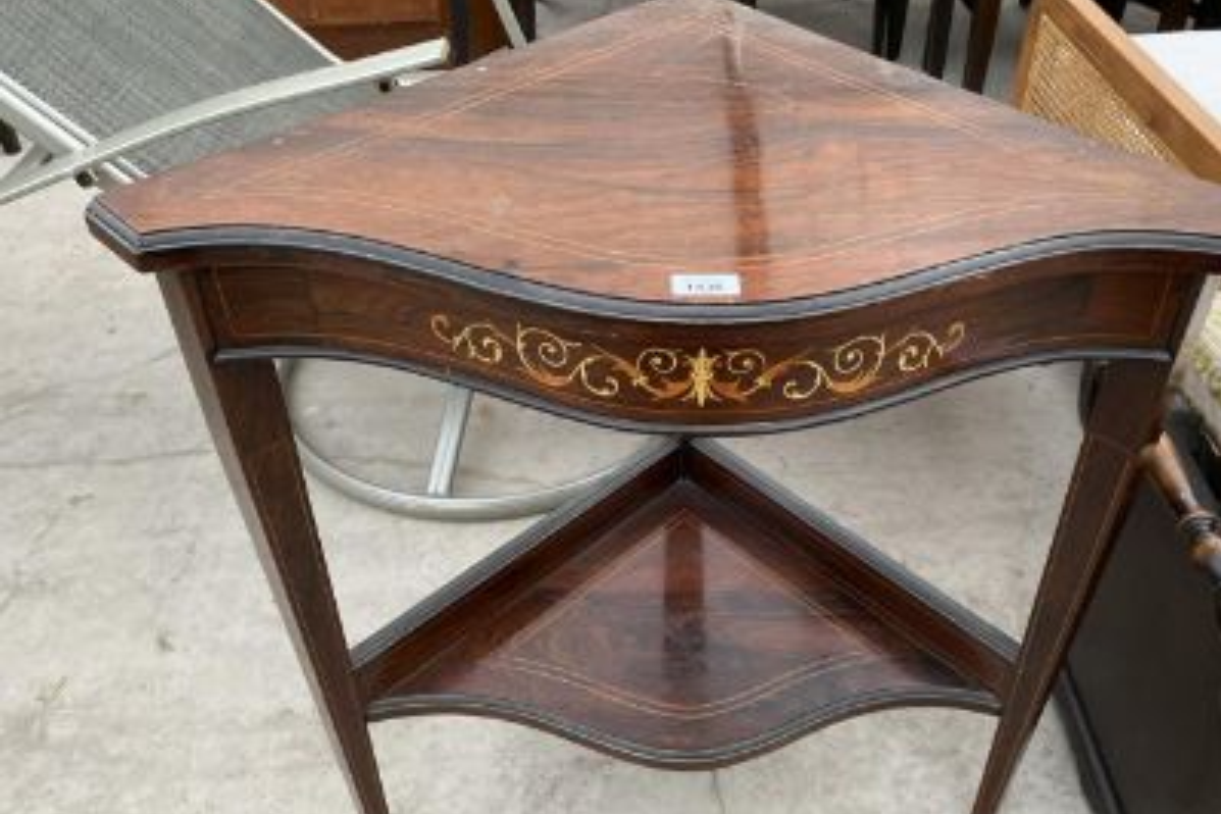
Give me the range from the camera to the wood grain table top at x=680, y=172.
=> Roughly 91 cm from the viewpoint.
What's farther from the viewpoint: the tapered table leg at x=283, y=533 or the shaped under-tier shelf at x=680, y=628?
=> The shaped under-tier shelf, by depth.
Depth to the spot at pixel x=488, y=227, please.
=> About 84 cm.
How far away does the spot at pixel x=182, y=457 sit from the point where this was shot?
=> Roughly 179 cm.
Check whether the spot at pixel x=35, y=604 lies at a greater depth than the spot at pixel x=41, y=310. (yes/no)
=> No.
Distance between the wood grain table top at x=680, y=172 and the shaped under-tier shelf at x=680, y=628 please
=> Straight line: 57 cm.
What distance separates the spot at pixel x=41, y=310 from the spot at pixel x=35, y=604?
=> I get 66 cm.
